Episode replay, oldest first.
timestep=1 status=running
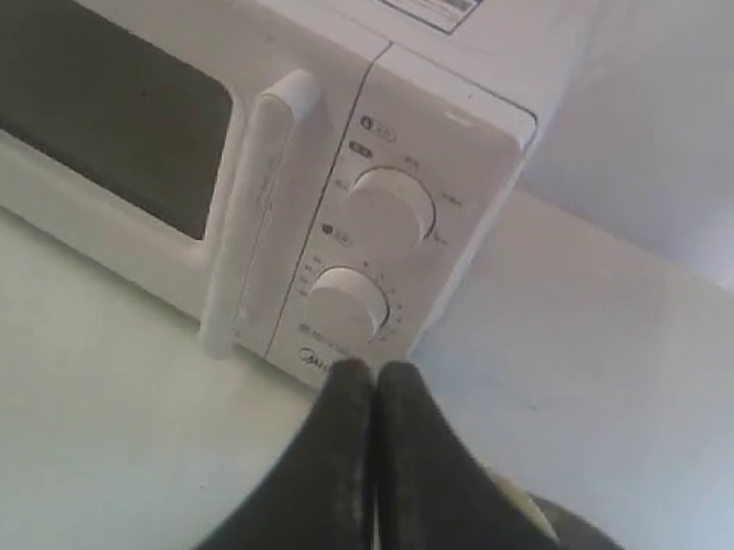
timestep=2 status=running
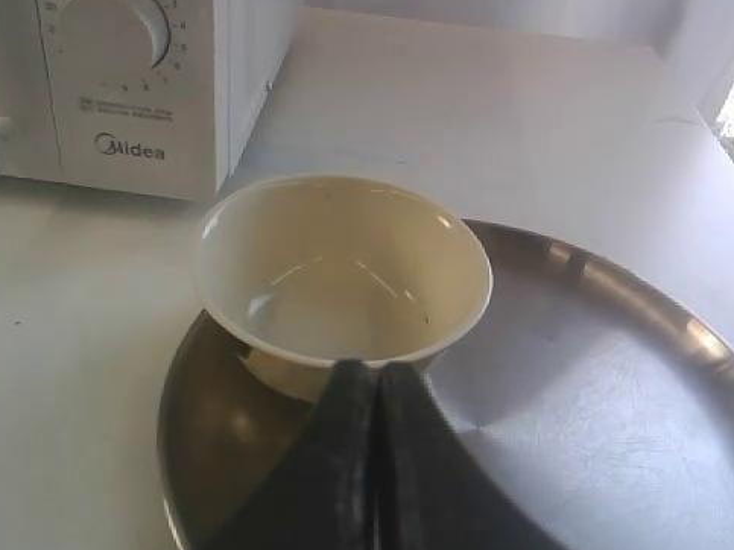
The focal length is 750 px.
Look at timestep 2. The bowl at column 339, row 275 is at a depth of 38.8 centimeters.
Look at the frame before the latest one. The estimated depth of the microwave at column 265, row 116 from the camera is 35.1 centimeters.
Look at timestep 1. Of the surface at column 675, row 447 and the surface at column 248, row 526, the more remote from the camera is the surface at column 675, row 447.
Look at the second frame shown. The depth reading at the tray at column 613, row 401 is 36.2 centimeters.
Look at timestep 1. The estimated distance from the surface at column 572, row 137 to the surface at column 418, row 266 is 48.9 centimeters.
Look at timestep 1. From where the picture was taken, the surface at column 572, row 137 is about 83.3 centimeters away.
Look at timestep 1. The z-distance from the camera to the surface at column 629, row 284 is 75.7 centimeters.
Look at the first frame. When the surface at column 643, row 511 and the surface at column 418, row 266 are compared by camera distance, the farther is the surface at column 643, row 511.
